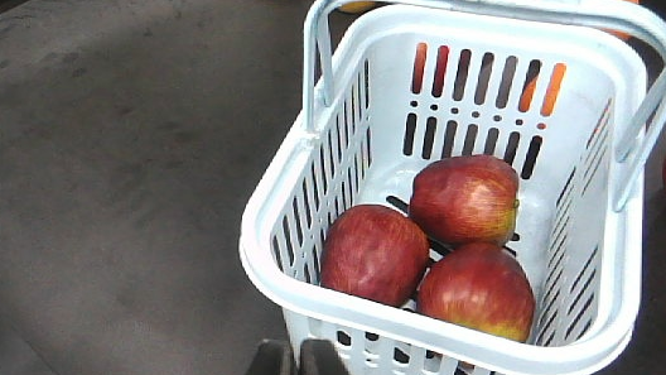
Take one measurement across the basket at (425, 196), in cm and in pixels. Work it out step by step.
Real size ~ 18.9 cm
Opposite edges: (269, 167), (639, 237)
Size in the image = sqrt((639 - 269)**2 + (237 - 167)**2) = 377 px
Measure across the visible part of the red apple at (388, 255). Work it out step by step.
Real size ~ 6.7 cm
Opposite edges: (325, 238), (425, 266)
Size in the image = sqrt((425 - 325)**2 + (266 - 238)**2) = 104 px
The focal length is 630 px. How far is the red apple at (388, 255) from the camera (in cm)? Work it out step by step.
Depth = focal length * real size / size in the image = 630 * 6.7 / 104 = 40.6 cm
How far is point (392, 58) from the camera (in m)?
0.459
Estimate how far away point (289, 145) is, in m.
0.362
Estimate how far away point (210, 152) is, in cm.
58.4
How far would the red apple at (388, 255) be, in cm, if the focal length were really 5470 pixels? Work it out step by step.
Depth = focal length * real size / size in the image = 5470 * 6.7 / 104 = 352.4 cm
